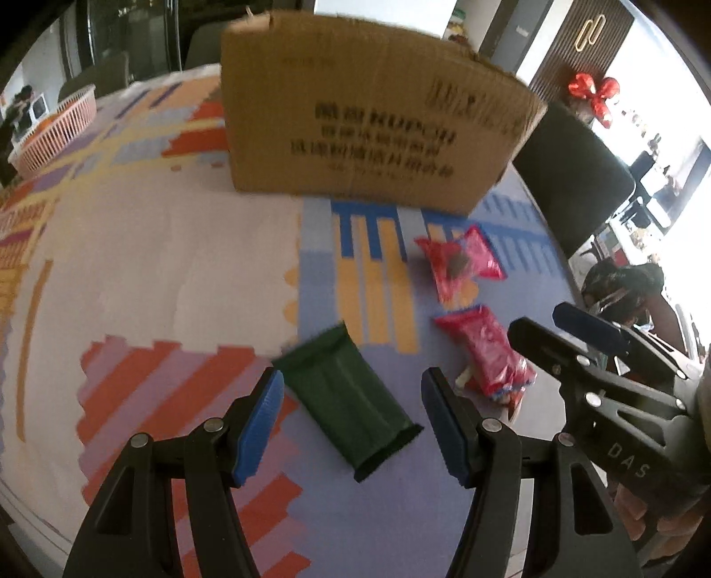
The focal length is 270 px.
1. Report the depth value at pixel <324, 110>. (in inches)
5.8 inches.
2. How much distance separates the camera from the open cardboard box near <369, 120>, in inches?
Maybe 6.2 inches.
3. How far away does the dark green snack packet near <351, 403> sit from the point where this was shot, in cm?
15.4 centimeters from the camera.
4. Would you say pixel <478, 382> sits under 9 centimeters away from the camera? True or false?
False.
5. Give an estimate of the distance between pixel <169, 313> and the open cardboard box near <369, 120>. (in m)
The distance is about 0.194 meters.
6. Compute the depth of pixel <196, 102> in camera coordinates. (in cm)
29.2 centimeters from the camera.
